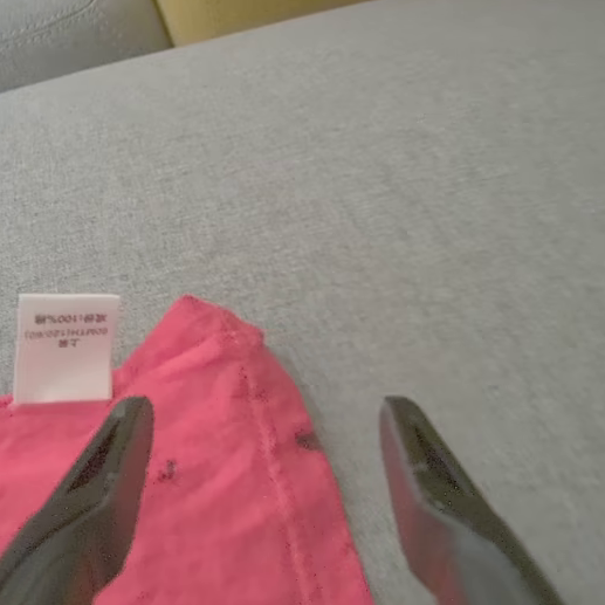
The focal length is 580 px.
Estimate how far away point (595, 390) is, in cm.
16.4
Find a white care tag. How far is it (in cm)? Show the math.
Pixel: (52, 376)
Endpoints: (16, 348), (112, 349)
Size in pixels = √((112 − 16)² + (349 − 348)²) = 96 px
Physical size ≈ 2.9 cm
Distance from the camera = focal length × physical size / size in pixels = 580 × 2.9 / 96 = 17.5 cm
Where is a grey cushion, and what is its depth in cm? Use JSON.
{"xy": [551, 218], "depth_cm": 19.9}
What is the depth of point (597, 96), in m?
0.237
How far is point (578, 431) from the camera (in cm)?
15.8
